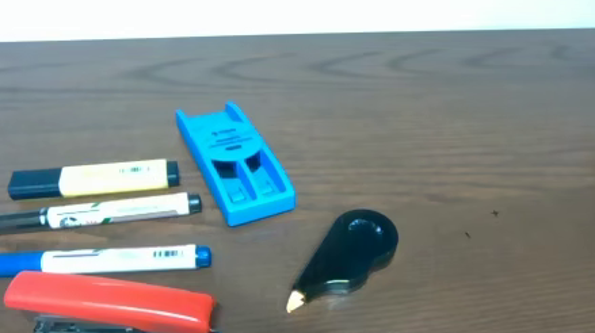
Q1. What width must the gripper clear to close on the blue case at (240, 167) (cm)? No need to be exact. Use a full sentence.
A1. To grasp the blue case at (240, 167), the gripper must open about 5 cm.

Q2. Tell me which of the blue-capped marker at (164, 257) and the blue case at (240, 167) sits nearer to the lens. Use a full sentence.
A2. In the comparison between the blue-capped marker at (164, 257) and the blue case at (240, 167), the closer to the camera is the blue-capped marker.

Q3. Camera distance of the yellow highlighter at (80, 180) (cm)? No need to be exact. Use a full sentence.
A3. The estimated depth of the yellow highlighter at (80, 180) from the camera is 32 cm.

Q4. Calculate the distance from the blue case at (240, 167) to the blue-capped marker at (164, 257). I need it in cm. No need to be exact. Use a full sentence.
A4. The vector from the blue case at (240, 167) to the blue-capped marker at (164, 257) has a length of 9 cm.

